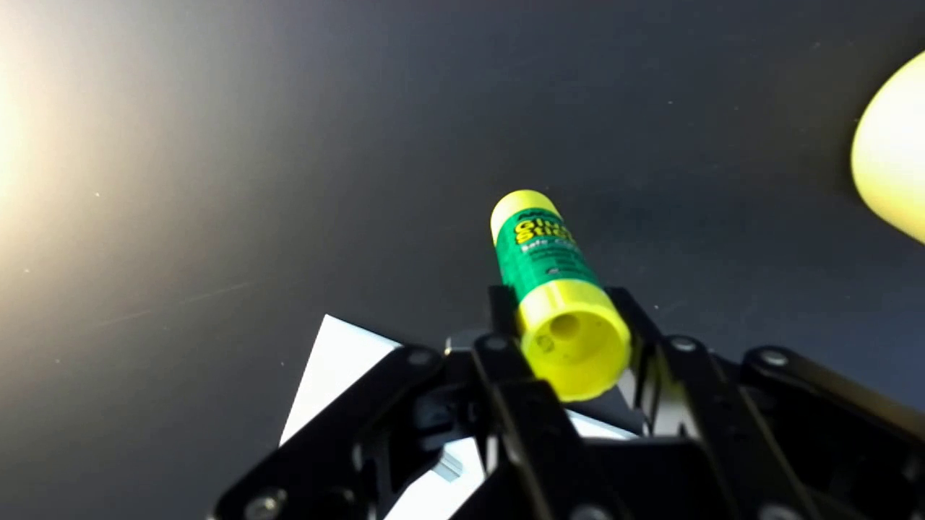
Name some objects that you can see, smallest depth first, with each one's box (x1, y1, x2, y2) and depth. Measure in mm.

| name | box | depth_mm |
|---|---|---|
| yellow round object | [851, 53, 925, 243] | 214 |
| white paper | [280, 315, 632, 520] | 302 |

